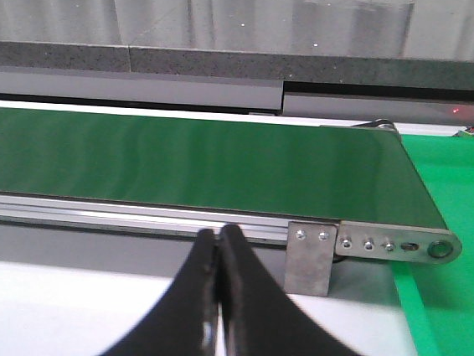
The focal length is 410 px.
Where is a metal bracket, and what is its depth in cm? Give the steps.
Pixel: (311, 240)
Opposite edges: (286, 256), (332, 260)
Span in pixels = √((332 - 286)² + (260 - 256)²) = 46 px
Real span ≈ 3.3 cm
Distance = focal length · real span / span in pixels = 410 · 3.3 / 46 = 29.4 cm
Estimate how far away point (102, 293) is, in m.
0.327
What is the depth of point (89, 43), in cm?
60.6
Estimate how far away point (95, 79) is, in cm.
62.8
